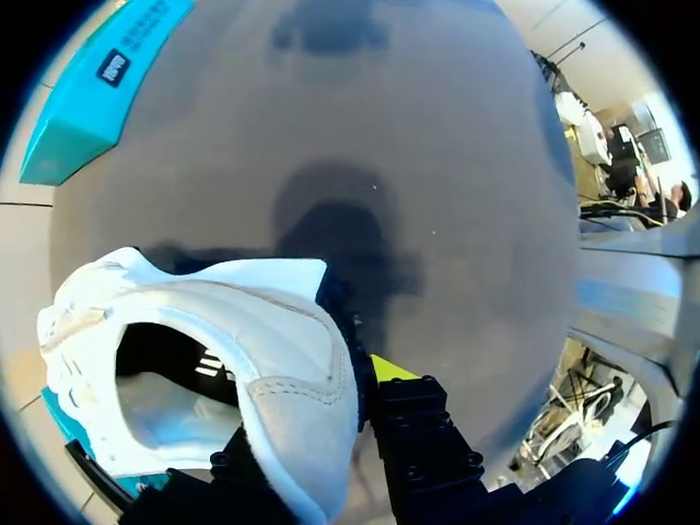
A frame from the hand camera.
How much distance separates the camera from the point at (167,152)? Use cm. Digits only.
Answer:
16.6
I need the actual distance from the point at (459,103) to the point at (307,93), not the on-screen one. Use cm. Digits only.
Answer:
15.6
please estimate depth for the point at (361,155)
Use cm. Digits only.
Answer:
17.9
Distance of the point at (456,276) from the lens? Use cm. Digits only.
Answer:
19.4
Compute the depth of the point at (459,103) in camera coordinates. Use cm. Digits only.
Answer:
17.7
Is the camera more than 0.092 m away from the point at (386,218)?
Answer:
yes
